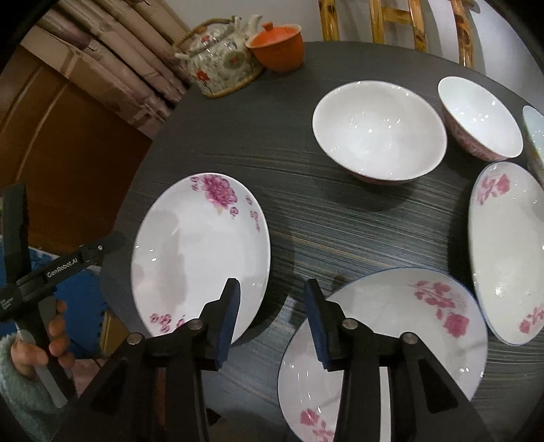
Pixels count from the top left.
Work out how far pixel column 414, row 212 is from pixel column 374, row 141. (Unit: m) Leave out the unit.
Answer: 0.075
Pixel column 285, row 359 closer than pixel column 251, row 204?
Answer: yep
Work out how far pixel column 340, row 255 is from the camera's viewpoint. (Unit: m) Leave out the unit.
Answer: 0.169
